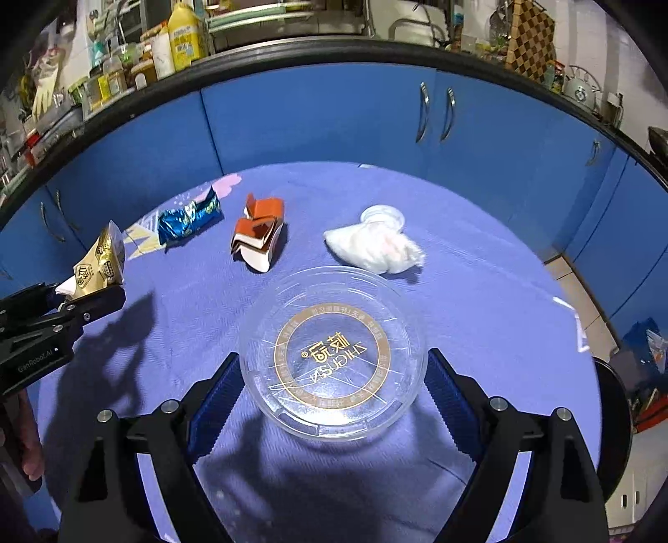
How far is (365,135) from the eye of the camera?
369mm

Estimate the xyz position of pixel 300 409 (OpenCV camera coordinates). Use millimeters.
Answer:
(-15, 56, 104)

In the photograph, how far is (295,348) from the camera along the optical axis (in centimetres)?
12.1

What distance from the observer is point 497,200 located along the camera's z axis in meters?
0.56

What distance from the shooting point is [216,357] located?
16.1 centimetres

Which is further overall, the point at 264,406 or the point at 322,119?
the point at 322,119

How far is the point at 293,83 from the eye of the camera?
0.912 feet

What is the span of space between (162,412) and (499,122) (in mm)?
642

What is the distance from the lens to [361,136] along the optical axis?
36.9 centimetres

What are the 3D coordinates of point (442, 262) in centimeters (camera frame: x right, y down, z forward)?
(9.5, -1.9, 20.9)

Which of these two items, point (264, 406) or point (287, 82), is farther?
point (287, 82)

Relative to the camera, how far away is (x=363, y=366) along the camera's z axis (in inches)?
4.50

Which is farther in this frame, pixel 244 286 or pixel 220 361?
pixel 244 286

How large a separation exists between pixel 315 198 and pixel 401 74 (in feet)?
0.86

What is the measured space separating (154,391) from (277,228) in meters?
0.17

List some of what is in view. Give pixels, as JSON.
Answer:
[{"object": "clear plastic lid", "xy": [334, 355]}]

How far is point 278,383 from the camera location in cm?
11.1

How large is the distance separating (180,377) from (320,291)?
0.12m
